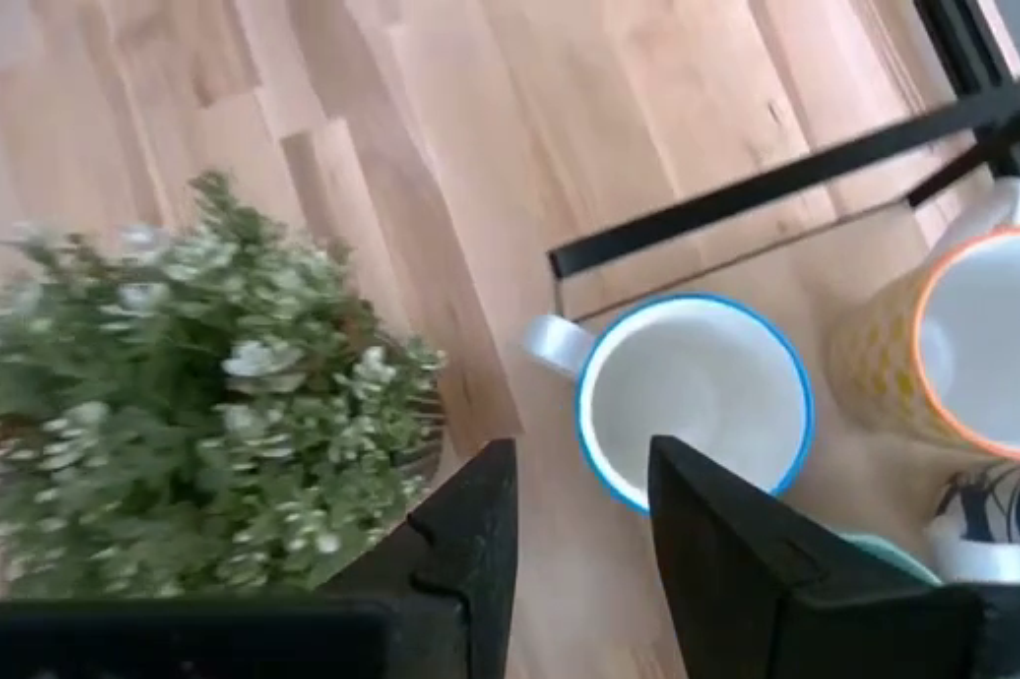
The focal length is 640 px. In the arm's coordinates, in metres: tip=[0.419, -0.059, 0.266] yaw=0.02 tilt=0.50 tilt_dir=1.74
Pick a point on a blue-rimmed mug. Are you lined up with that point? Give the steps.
Blue-rimmed mug: pixel (698, 402)
Going straight down, the gripper lands at: (585, 452)
Error right in the picture ≈ 0.043 m
Error up in the picture ≈ 0.019 m
Picture right, in the arm's axes = (cos(yaw), sin(yaw)) = (cos(0.02), sin(0.02)) = (1.000, 0.020)
Picture up, in the arm's axes = (-sin(yaw), cos(yaw)) = (-0.020, 1.000)
Move = error right × picture right + error up × picture up = 0.043 × (1.000, 0.020) + 0.019 × (-0.020, 1.000) = (0.043, 0.020) m
New position = tip + move = (0.419, -0.059) + (0.043, 0.020) = (0.462, -0.039) m
Distance to move = √(0.043² + 0.020²) = 0.047 m
Lined up (within 0.02 m)? 0.047 ≥ 0.02, so no
